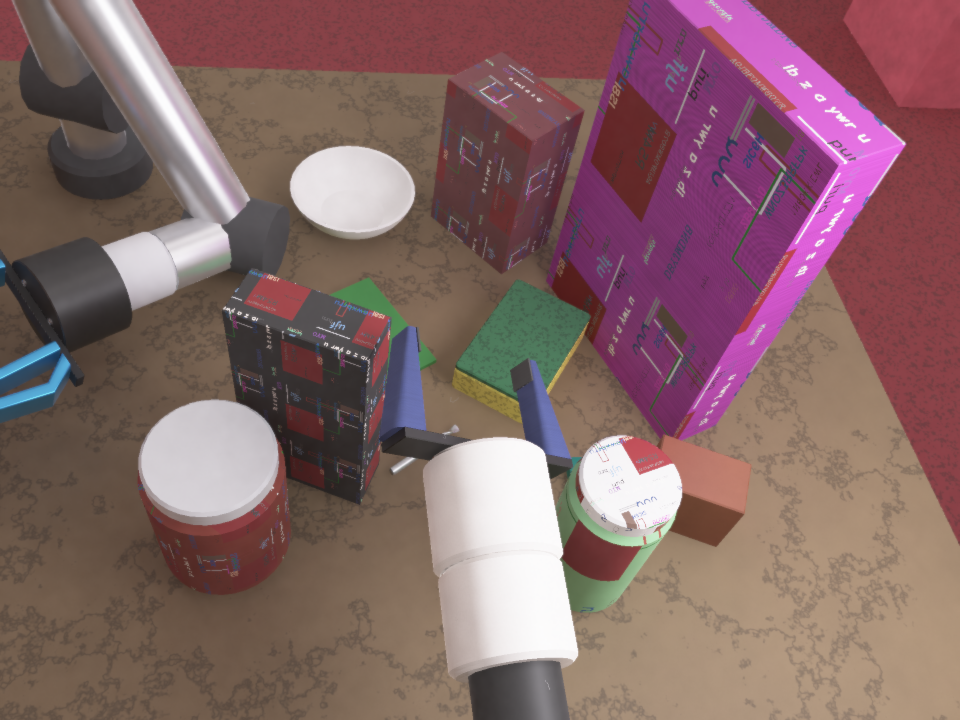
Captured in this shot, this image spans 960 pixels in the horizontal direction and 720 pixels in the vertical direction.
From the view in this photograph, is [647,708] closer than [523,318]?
Yes

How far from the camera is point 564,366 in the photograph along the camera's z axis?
0.74 meters

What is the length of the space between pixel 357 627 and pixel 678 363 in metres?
0.30

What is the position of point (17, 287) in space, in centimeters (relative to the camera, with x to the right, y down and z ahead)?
(-32.7, -5.1, 61.3)

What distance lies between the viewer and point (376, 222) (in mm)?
809

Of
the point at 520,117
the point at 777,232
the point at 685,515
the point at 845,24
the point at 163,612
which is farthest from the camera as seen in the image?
the point at 845,24

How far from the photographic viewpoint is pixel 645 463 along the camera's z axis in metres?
0.53

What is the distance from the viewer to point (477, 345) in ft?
2.31

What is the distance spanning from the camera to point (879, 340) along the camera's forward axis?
6.801 feet

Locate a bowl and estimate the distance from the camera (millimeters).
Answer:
(352,191), 829 millimeters

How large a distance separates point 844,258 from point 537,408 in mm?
1943

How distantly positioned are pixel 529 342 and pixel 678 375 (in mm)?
125

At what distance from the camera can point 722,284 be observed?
1.913 feet

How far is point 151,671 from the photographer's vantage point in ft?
1.82

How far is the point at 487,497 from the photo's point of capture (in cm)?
44.2

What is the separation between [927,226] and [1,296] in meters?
2.31

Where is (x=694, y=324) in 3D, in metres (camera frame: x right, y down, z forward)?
(0.154, -0.026, 0.624)

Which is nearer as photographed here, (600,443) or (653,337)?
(600,443)

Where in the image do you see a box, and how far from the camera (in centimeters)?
(502, 159), 70.9 centimeters
